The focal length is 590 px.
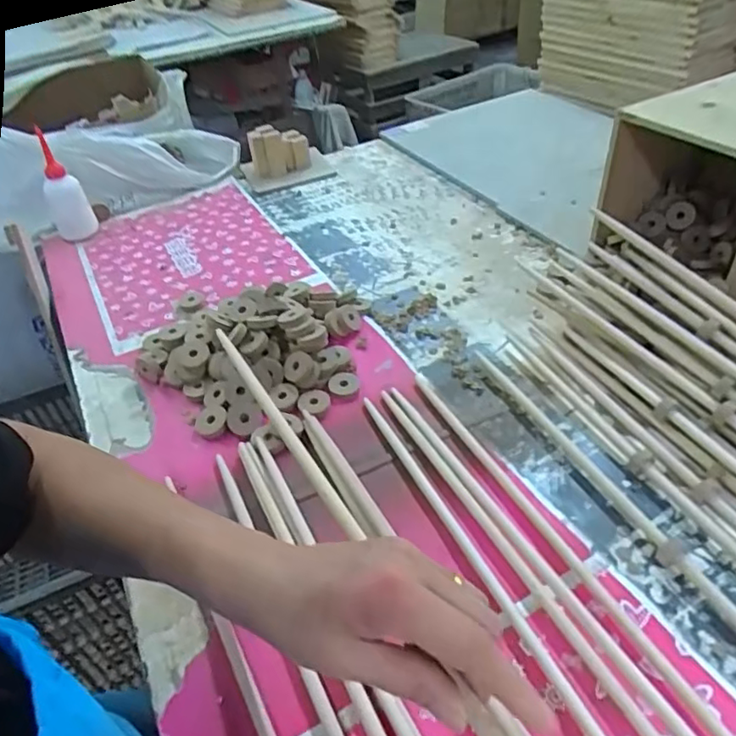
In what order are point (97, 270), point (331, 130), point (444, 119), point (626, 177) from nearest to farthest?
point (626, 177)
point (97, 270)
point (444, 119)
point (331, 130)

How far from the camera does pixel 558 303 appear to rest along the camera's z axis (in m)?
0.705

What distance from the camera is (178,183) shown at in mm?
1088

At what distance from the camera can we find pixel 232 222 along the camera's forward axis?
99.9 cm

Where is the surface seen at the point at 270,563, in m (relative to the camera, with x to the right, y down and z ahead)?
(-0.051, 0.101, 0.306)

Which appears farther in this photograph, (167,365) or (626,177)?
(626,177)

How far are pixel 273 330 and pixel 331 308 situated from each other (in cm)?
8.4

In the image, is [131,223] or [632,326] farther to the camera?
[131,223]

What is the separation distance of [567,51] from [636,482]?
117.3 cm

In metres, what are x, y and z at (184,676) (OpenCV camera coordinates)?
(-0.136, 0.229, 0.438)

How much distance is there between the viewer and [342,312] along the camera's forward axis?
0.727 meters

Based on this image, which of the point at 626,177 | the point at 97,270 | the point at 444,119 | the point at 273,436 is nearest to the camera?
the point at 273,436

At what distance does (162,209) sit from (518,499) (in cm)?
82.3

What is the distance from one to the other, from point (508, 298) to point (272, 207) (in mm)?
486

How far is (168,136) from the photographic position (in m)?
1.121

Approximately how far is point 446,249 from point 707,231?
335 mm

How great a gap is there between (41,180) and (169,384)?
1.686ft

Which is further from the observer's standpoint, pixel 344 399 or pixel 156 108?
pixel 156 108

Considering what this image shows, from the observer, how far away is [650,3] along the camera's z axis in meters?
1.057

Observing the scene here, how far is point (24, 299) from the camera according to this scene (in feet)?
3.678

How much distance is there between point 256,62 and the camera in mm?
2570

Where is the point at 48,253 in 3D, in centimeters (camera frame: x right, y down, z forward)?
(-54.2, -19.4, 100.3)

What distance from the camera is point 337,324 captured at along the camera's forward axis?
727mm
